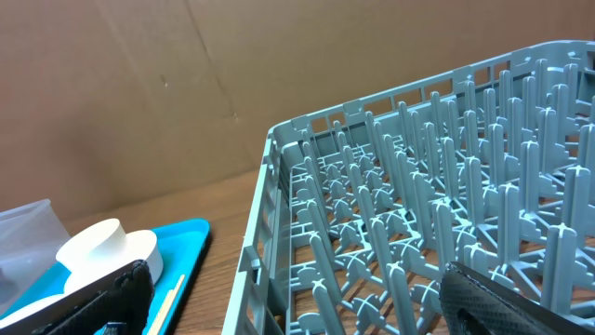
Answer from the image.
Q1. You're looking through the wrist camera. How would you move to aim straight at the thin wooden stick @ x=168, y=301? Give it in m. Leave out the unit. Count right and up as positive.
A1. [-0.153, -0.227]

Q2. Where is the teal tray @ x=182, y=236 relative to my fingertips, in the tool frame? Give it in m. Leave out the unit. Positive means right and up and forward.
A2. [-0.185, -0.237, 0.325]

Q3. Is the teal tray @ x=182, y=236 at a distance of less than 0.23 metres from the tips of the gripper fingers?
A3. no

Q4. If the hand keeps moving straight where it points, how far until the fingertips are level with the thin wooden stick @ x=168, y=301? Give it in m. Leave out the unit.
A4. 0.188

